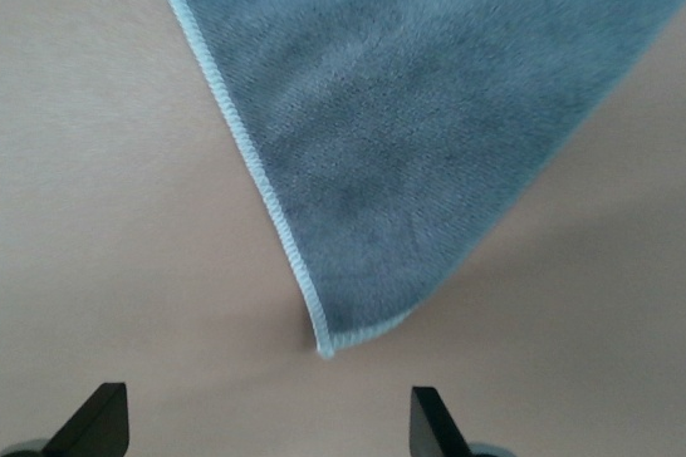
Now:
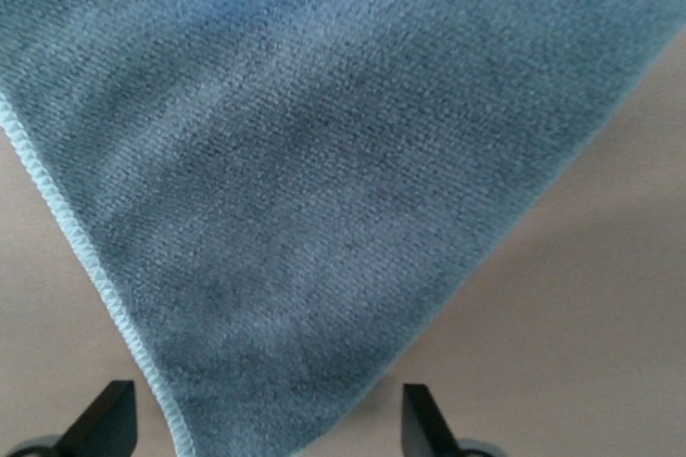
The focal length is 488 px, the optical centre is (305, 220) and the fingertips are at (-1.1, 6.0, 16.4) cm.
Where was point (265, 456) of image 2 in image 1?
[381, 315]
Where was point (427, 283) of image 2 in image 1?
[505, 180]
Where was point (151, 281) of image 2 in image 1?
[303, 185]
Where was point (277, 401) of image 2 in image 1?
[391, 274]
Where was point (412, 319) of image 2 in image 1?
[493, 207]
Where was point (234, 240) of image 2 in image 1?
[363, 155]
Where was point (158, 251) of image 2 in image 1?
[309, 163]
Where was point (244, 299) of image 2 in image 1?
[367, 200]
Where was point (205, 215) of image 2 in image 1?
[344, 137]
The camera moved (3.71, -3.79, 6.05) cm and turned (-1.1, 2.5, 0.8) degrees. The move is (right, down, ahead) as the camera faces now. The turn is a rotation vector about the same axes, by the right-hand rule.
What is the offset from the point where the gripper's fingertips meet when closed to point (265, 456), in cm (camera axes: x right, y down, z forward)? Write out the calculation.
In image 1: (381, 315)
Lens distortion: small
Corrected for the turn = (381, 315) rotated by (1.1, -2.5, -0.8) degrees = (360, 304)
Parallax in y = 304 - 456 = -152 px
Pixels from centre = 304 - 220 = 84 px
Depth = (focal length · move down - pixels from centre · move ahead) / parallax = (488 · (-3.79) - 84 · 6.05) / (-152) = (-1849.52 - 508.2) / (-152) = -2357.72 / (-152) = 15.5 cm
Right of the camera = (x - centre x) · depth / focal length = (265 - 305) · 15.5 / 488 = -1.3 cm
Down from the camera = (y - centre y) · depth / focal length = (456 - 220) · 15.5 / 488 = 7.5 cm
Offset = (right, down, depth) - fingertips = (-1.3, 7.5, 15.5) - (-1.1, 6.0, 16.4) = (-0.2, 1.5, -0.9) cm
If I closed now, would that point be between the fingertips? maybe
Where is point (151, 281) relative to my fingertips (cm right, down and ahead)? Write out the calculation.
In image 1: (303, 185)
Lens distortion: small
Corrected for the turn = (303, 185) rotated by (1.1, -2.5, -0.8) degrees = (281, 176)
Parallax in x = 281 - 151 = 130 px
Pixels from centre = 281 - 305 = -24 px
Depth = (focal length · move right - pixels from centre · move ahead) / parallax = (488 · 3.71 - (-24) · 6.05) / 130 = (1810.48 - (-145.2)) / 130 = 1955.68 / 130 = 15.0 cm
Right of the camera = (x - centre x) · depth / focal length = (151 - 305) · 15.0 / 488 = -4.7 cm
Down from the camera = (y - centre y) · depth / focal length = (281 - 220) · 15.0 / 488 = 1.9 cm
Offset = (right, down, depth) - fingertips = (-4.7, 1.9, 15.0) - (-1.1, 6.0, 16.4) = (-3.6, -4.1, -1.4) cm
If I closed now, would that point be between the fingertips? no
